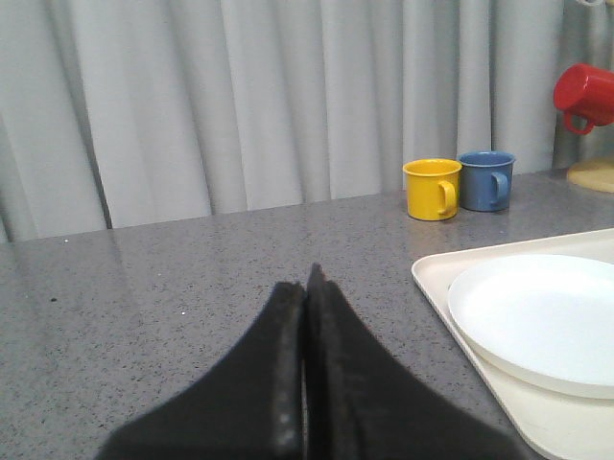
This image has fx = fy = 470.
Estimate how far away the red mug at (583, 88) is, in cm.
68.5
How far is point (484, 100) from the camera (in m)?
0.748
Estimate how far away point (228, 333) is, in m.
0.442
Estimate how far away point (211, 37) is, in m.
0.681
